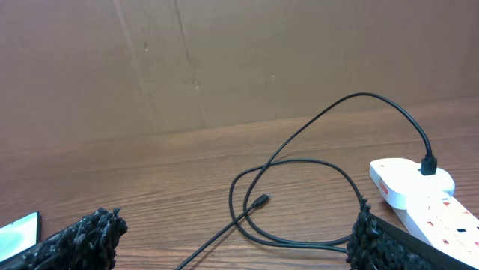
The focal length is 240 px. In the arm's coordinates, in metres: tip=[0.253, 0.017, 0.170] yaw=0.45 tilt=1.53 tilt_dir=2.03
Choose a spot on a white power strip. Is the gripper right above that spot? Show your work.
White power strip: at (439, 222)
Where the gripper would land: below the picture
Offset right in the picture: about 0.190 m
Offset up in the picture: about 0.118 m
Picture right, in the arm's axes = (cos(yaw), sin(yaw)) = (cos(0.45), sin(0.45)) = (0.900, 0.435)
Picture up, in the arm's axes = (-sin(yaw), cos(yaw)) = (-0.435, 0.900)
Move = offset right * picture right + offset up * picture up = 0.190 * (0.900, 0.435) + 0.118 * (-0.435, 0.900) = (0.120, 0.189) m
Target = tip + move = (0.253, 0.017) + (0.120, 0.189) = (0.373, 0.206) m
Length of the move = sqrt(0.120^2 + 0.189^2) = 0.224 m
Lined up (within 0.02 m)? 0.224 >= 0.02, so no
